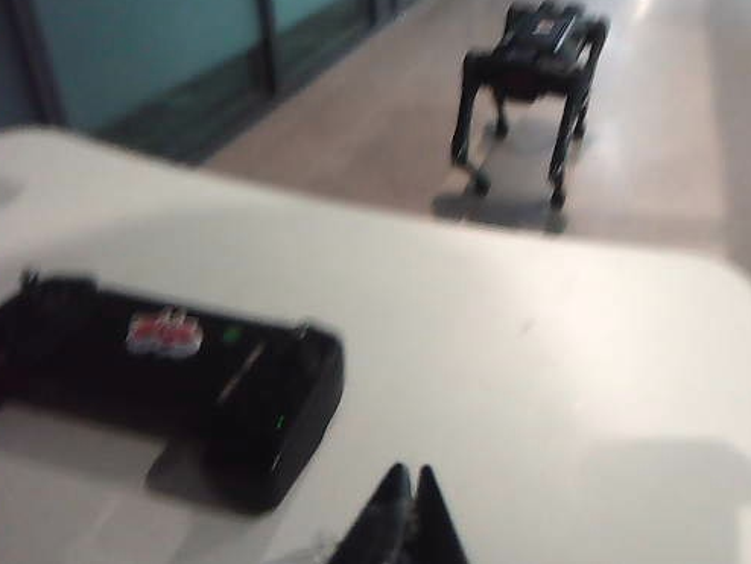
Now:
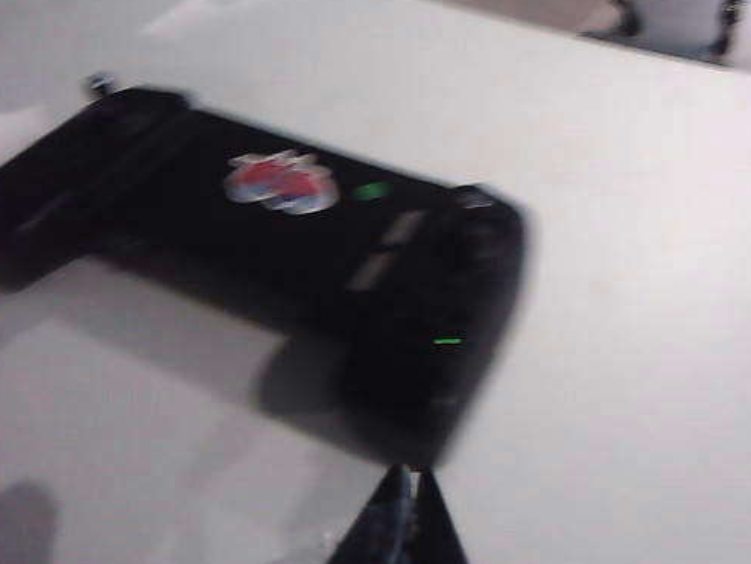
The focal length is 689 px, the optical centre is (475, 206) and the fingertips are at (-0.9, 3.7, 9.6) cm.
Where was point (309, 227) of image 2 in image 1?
[186, 365]
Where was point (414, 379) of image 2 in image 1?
[257, 450]
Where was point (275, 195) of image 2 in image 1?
[163, 347]
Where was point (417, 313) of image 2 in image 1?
[258, 410]
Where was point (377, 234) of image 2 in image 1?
[238, 366]
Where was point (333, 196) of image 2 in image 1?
[202, 342]
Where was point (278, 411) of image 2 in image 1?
[160, 493]
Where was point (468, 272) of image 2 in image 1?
[297, 380]
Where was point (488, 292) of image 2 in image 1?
[312, 391]
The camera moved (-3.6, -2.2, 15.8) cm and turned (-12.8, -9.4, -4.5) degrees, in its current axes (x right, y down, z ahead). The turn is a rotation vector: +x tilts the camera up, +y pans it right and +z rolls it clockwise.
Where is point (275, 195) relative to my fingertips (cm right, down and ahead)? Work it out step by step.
In image 1: (163, 347)
Lens distortion: small, but there's too little parallax to triangulate reliably
Estimated depth ≈ 29.0 cm
Right of the camera = (x - centre x) * depth / focal length = (275 - 475) * 29.0 / 689 = -8.4 cm
Down from the camera = (y - centre y) * depth / focal length = (195 - 206) * 29.0 / 689 = -0.5 cm
From the fingertips = (right, down, depth) - fingertips = (-8.4, -0.5, 29.0) - (-0.9, 3.7, 9.6) = (-7.5, -4.2, 19.4) cm
Is that point where the fingertips would close? no
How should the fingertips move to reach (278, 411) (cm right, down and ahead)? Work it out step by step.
In image 1: (160, 493)
Lens distortion: small
Without the rotation = (160, 493) rotated by (12.8, 9.4, 4.5) degrees = (289, 296)
Disparity in y = 296 - 411 = -115 px
Pixels from centre = 296 - 206 = 90 px
Depth = (focal length * move down - pixels from centre * move ahead) / disparity = (689 * (-2.2) - 90 * 15.8) / (-115) = (-1515.8 - 1422) / (-115) = -2937.8 / (-115) = 25.5 cm
Right of the camera = (x - centre x) * depth / focal length = (278 - 475) * 25.5 / 689 = -7.3 cm
Down from the camera = (y - centre y) * depth / focal length = (411 - 206) * 25.5 / 689 = 7.6 cm
From the fingertips = (right, down, depth) - fingertips = (-7.3, 7.6, 25.5) - (-0.9, 3.7, 9.6) = (-6.4, 3.9, 15.9) cm
Is that point where the fingertips would close? no
